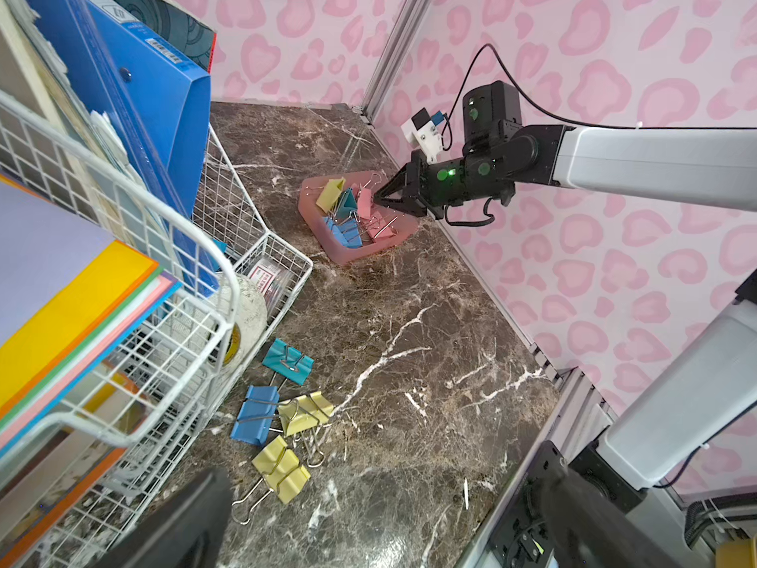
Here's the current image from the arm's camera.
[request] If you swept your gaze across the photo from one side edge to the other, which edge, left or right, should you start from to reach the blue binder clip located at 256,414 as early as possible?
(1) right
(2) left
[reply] (2) left
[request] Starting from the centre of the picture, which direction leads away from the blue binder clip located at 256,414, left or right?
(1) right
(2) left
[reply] (1) right
